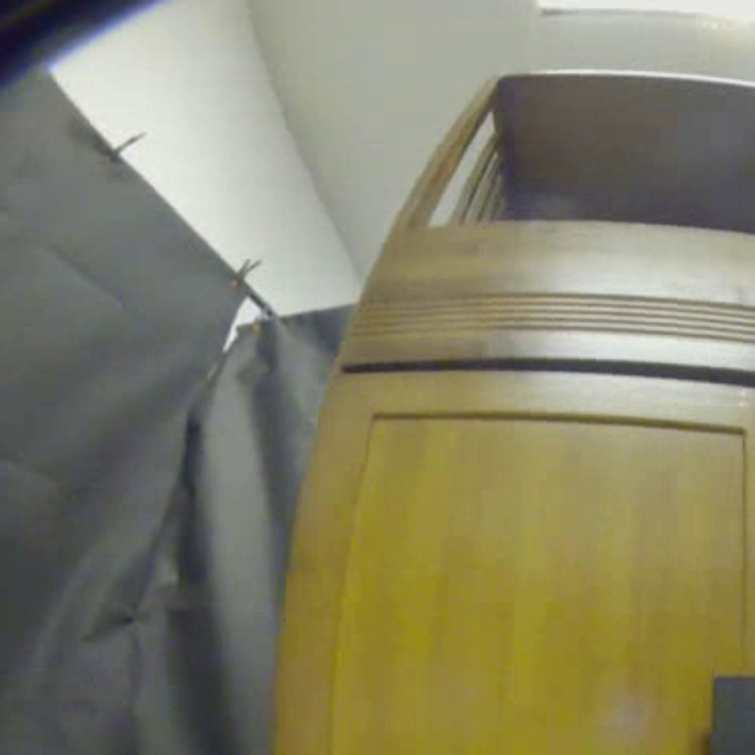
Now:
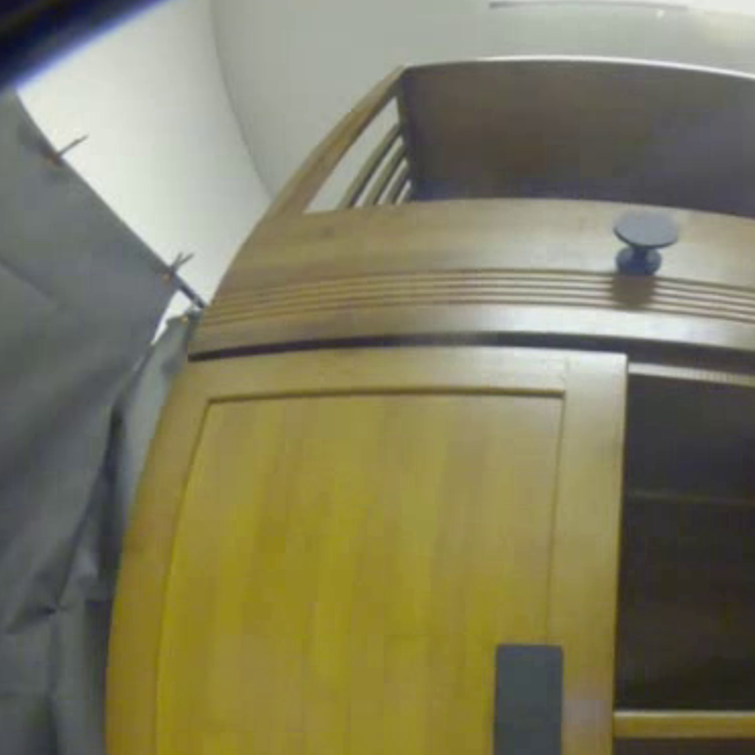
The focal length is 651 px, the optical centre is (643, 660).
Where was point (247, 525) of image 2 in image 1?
[430, 547]
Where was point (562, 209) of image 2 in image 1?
[698, 238]
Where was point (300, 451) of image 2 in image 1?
[483, 475]
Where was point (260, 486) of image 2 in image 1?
[441, 508]
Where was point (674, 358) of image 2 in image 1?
out of view
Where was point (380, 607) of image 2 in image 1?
[578, 633]
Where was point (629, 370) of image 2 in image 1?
out of view
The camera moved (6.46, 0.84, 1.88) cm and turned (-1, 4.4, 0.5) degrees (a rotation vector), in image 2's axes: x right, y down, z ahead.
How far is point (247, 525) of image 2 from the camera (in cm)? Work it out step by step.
Same point in image 1: (430, 547)
Lens distortion: too large to triangulate
Depth ≈ 26.3 cm
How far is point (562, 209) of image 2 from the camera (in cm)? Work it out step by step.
Same point in image 1: (698, 238)
Lens distortion: too large to triangulate
Depth ≈ 31.2 cm
